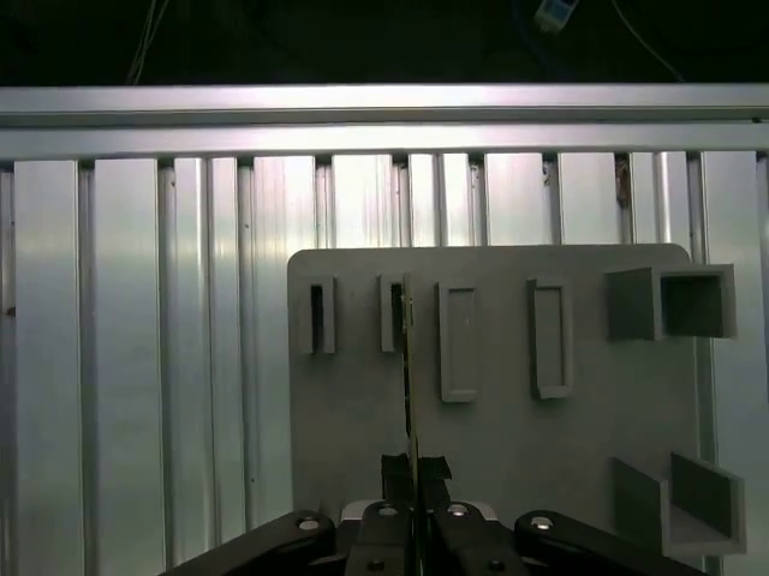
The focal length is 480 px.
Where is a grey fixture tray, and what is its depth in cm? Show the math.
Position in the image: (554, 351)
Endpoints: (293, 406), (696, 399)
Span in the image = √((696 - 293)² + (406 - 399)²) = 403 px
Physical span ≈ 20.6 cm
Depth = focal length × physical span / span in the image = 480 × 20.6 / 403 = 24.5 cm
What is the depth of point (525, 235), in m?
0.248
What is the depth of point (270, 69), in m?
1.077
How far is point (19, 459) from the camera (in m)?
0.232
